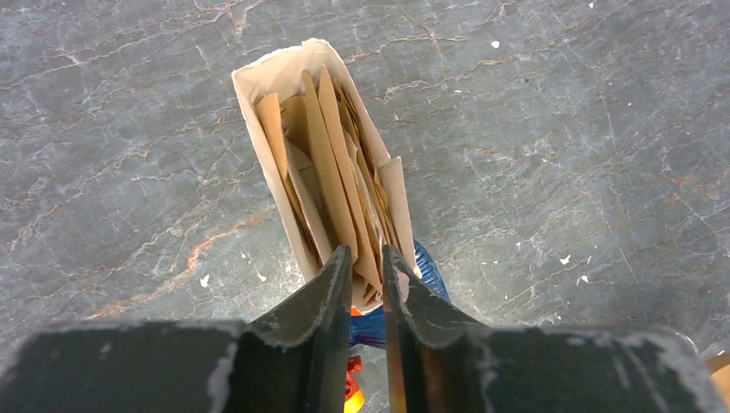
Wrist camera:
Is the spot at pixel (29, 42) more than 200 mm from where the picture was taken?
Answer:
yep
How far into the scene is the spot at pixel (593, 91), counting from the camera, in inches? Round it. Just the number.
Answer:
13
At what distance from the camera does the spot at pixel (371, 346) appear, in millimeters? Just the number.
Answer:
307
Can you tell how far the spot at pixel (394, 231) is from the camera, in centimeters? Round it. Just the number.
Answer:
20
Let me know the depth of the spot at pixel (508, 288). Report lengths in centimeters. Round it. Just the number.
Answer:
33
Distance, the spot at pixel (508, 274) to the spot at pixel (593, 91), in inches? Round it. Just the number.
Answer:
7
